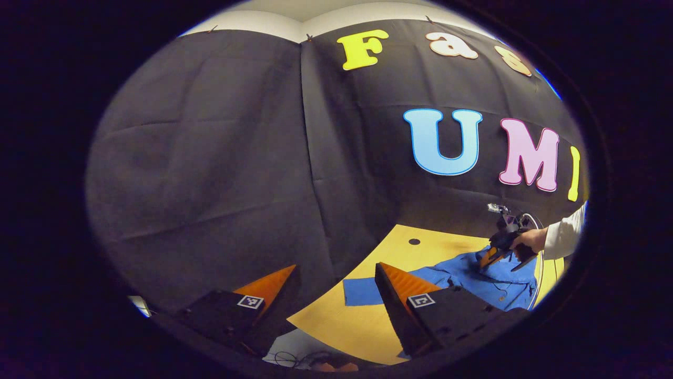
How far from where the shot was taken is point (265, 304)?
2.78 inches

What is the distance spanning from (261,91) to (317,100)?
0.281 meters

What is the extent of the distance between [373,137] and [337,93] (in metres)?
0.324

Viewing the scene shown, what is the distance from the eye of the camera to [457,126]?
0.481 meters

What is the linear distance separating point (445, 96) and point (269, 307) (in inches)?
31.15

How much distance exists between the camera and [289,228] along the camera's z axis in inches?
26.20

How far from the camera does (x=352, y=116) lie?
0.719 meters

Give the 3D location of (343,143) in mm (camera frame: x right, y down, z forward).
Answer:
(33, -277, 787)

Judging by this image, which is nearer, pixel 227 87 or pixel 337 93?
pixel 227 87

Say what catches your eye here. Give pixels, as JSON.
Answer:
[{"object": "garment", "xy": [473, 276]}]

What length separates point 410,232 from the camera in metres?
0.706

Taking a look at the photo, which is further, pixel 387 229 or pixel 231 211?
pixel 387 229

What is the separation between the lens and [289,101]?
62.4 centimetres

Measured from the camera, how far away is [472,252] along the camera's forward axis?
0.438m

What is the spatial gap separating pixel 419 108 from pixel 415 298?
0.719 meters

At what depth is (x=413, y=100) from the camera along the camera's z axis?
1.773ft

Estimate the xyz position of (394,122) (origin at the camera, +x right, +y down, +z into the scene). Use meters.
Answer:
(0.248, -0.343, 0.628)
